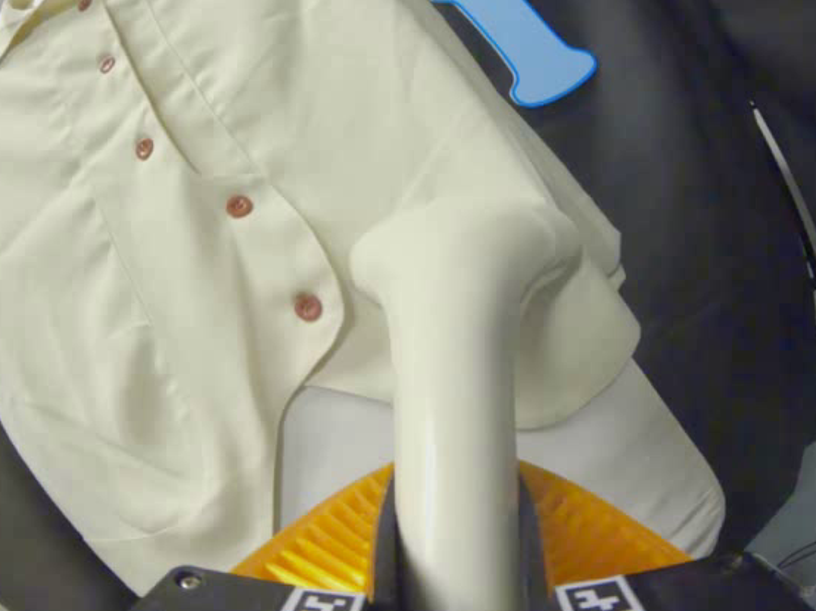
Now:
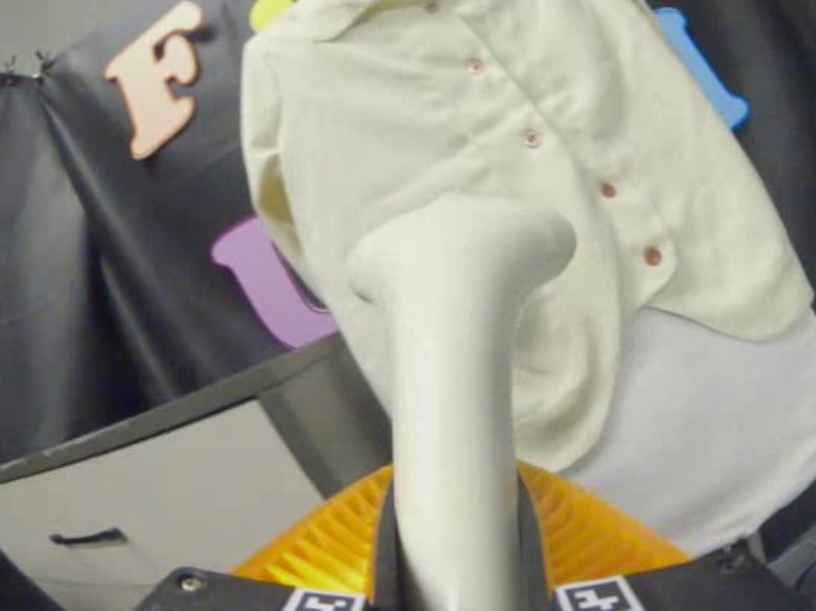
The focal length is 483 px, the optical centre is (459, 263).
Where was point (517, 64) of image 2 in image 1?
[155, 48]
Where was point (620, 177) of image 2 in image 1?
[266, 182]
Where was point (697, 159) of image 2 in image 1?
[405, 132]
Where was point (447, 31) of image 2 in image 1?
[89, 29]
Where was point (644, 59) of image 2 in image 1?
[334, 0]
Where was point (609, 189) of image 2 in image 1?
[241, 204]
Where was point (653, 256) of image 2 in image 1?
[308, 314]
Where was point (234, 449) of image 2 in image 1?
out of view
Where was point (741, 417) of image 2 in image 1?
hidden
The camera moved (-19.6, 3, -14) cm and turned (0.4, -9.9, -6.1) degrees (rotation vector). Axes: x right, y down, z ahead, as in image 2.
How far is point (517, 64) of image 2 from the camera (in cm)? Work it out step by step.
In image 1: (155, 48)
Lens distortion: too large to triangulate
Depth by eye ≈ 41.9 cm
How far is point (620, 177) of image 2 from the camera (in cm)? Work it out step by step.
In image 1: (266, 182)
Lens distortion: too large to triangulate
Depth by eye ≈ 39.6 cm
